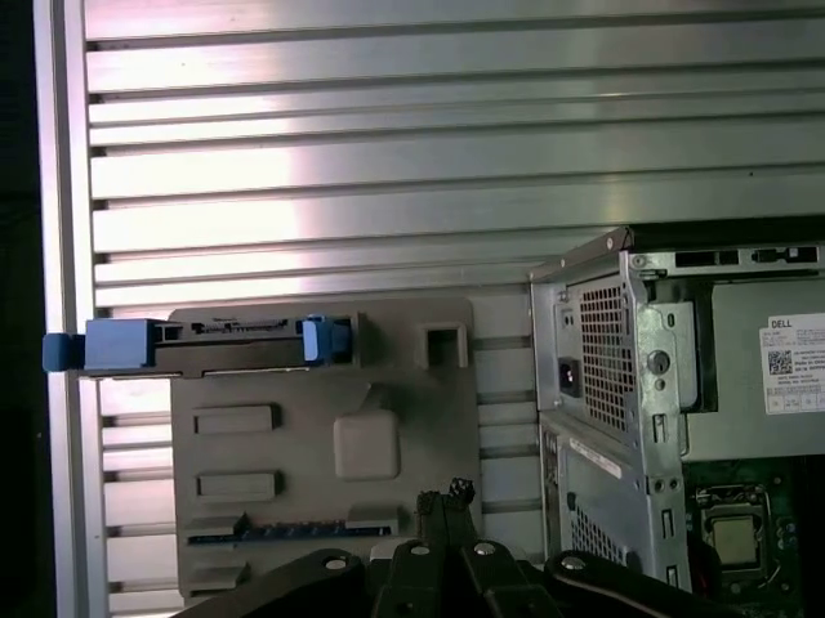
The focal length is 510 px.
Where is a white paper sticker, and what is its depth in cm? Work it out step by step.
Pixel: (792, 341)
Opposite edges: (792, 316), (792, 412)
Size in the image = 412 − 316 = 96 px
Actual size ≈ 4.2 cm
Distance from the camera = focal length × actual size ÷ size in the image = 510 × 4.2 ÷ 96 = 22.3 cm
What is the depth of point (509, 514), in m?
0.369
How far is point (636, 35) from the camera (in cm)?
38.1
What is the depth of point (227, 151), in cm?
37.6
